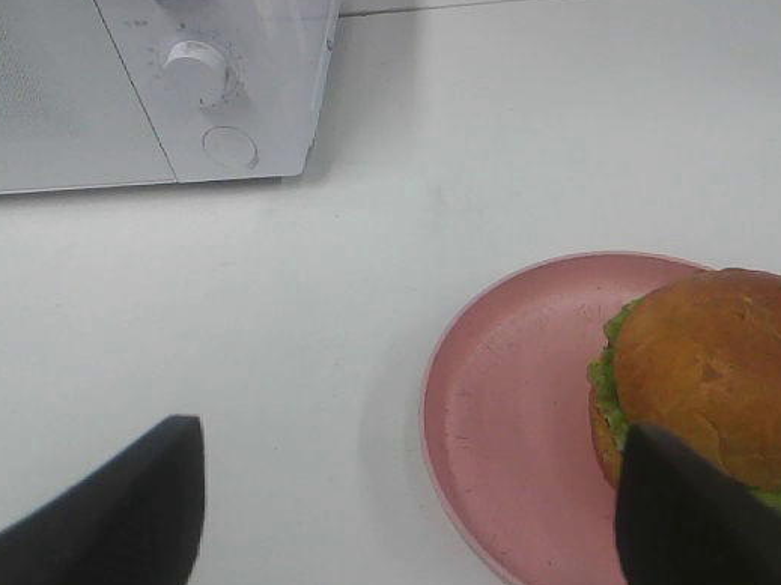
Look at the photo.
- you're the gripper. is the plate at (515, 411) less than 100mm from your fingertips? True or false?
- false
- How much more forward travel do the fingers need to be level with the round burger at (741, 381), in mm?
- 147mm
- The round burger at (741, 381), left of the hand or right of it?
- right
